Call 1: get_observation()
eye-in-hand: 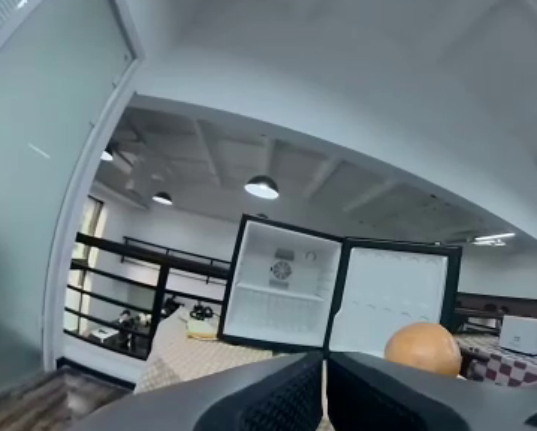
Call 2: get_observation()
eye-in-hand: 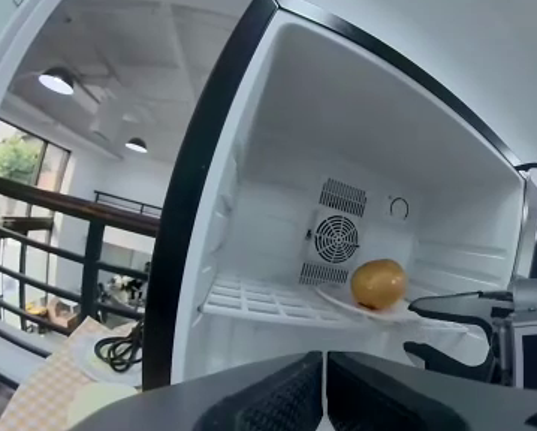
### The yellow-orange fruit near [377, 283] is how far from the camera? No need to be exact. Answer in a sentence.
The depth is 23cm.

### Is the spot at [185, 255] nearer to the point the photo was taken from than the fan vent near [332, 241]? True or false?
True

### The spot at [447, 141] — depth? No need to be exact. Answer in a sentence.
It's 21cm away.

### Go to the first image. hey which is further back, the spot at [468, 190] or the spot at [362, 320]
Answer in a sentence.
The spot at [468, 190] lies farther out.

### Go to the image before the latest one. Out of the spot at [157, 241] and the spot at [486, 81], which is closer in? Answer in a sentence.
The spot at [486, 81] is nearer.

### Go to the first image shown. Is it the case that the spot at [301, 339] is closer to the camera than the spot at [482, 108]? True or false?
True

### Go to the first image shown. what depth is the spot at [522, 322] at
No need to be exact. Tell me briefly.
Estimated at 84cm.

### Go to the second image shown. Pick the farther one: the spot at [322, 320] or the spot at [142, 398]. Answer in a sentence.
The spot at [322, 320] is further.

